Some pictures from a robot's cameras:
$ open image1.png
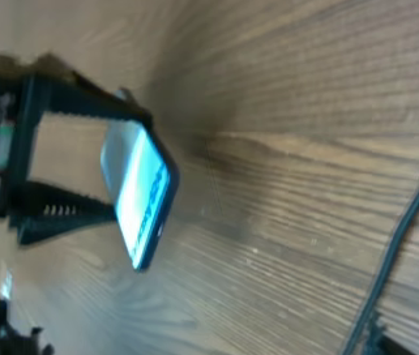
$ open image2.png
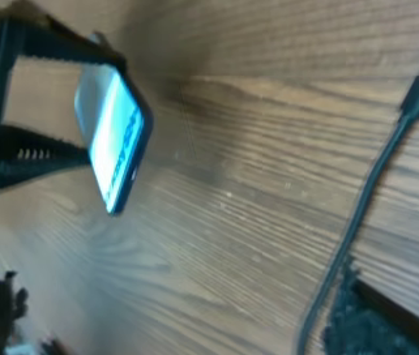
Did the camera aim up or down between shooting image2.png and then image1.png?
Up
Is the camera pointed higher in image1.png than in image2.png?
Yes
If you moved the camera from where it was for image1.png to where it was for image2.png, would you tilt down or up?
Down
